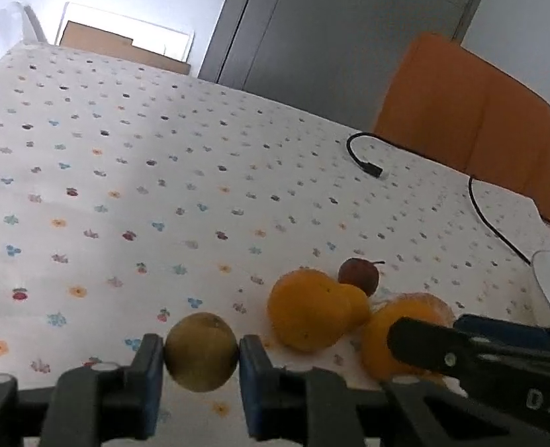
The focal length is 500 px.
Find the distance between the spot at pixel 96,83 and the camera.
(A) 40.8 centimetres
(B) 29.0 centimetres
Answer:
(A)
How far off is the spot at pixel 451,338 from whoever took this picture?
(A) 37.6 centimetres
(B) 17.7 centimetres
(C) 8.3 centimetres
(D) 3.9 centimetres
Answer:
(B)
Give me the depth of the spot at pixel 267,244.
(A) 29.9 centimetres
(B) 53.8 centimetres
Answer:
(A)
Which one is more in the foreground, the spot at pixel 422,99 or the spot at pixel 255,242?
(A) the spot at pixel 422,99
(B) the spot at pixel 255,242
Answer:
(B)
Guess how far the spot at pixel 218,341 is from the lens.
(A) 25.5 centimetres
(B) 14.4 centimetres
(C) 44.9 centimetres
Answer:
(B)
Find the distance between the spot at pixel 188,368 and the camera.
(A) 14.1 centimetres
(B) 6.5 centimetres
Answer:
(A)
